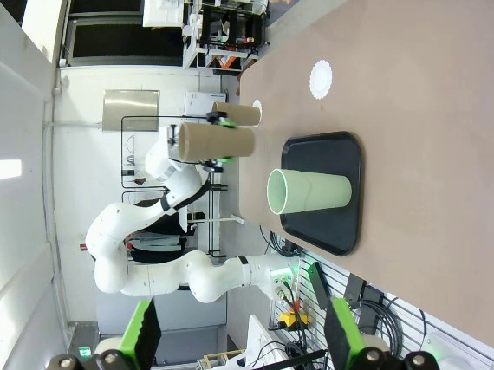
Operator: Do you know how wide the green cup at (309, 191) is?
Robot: 7.4 cm, roughly.
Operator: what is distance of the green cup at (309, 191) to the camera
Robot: 56.3 cm or so.
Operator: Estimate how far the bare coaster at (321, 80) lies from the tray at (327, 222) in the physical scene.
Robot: roughly 34.0 cm
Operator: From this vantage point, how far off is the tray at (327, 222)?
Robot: Close to 69.6 cm.
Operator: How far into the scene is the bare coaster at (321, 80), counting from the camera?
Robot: Somewhere near 66.8 cm.
